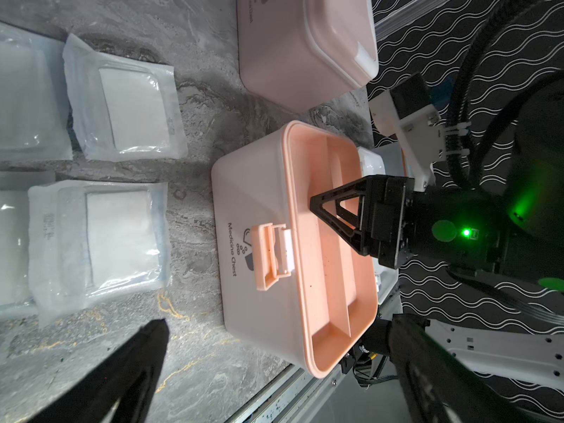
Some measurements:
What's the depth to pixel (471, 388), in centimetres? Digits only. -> 6.6
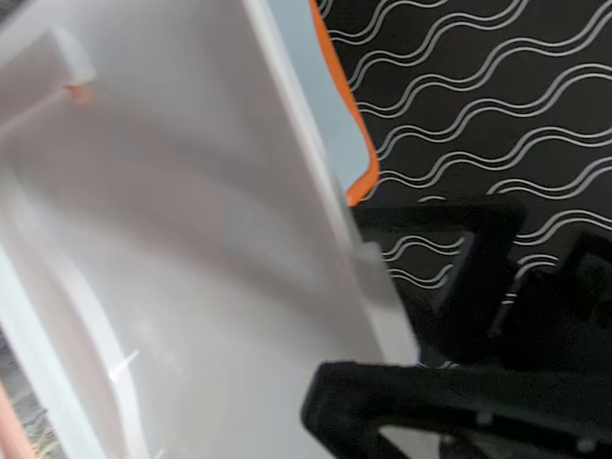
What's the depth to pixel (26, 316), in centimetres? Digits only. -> 18.9
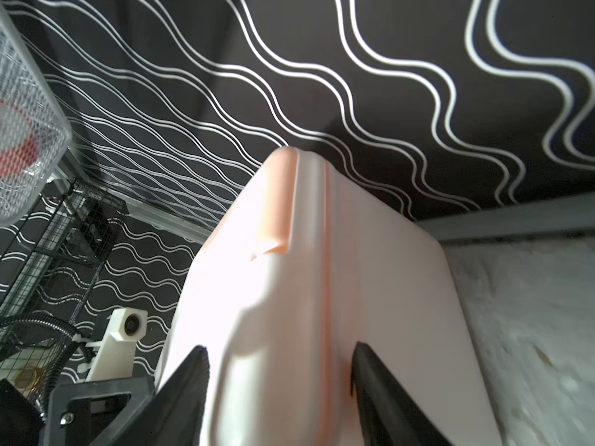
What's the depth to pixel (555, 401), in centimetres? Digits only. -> 13.2
